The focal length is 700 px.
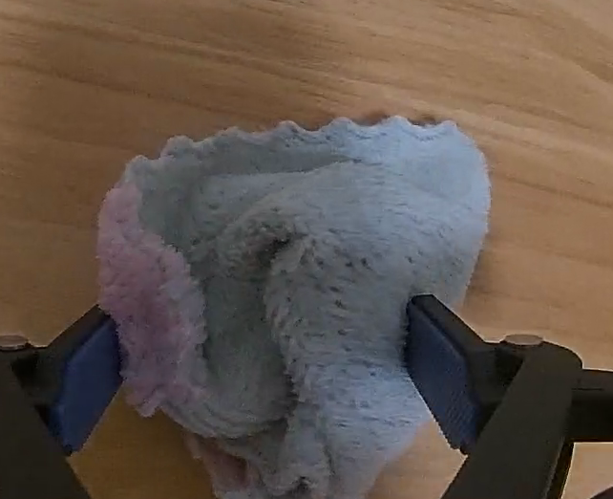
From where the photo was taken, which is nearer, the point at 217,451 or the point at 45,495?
the point at 45,495

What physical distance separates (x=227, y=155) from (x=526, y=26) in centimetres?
14.3

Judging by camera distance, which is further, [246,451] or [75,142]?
[75,142]

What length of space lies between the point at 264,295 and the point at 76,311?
0.07 metres

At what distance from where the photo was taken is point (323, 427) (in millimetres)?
129

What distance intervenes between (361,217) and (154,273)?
38 mm

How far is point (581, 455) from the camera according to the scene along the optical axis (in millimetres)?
182

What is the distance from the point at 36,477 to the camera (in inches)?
2.56

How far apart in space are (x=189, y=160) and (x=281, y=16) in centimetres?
9.7

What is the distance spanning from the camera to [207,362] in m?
0.13

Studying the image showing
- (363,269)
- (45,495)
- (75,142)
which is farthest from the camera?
(75,142)

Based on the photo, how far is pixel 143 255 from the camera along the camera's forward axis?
4.76 inches

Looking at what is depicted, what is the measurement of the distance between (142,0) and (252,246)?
116 millimetres

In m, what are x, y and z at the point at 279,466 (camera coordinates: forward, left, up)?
(0.133, 0.005, -0.041)

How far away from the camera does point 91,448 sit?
0.17 metres

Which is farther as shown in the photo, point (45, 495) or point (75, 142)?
point (75, 142)

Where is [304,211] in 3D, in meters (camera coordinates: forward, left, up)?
(0.126, 0.000, 0.007)

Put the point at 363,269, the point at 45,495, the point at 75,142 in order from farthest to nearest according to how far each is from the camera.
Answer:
1. the point at 75,142
2. the point at 363,269
3. the point at 45,495

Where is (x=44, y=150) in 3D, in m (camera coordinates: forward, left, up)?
(0.189, 0.072, 0.026)

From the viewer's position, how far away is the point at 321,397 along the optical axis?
4.98 inches

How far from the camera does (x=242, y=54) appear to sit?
0.21 metres

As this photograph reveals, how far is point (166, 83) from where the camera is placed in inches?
7.93

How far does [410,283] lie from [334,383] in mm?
23
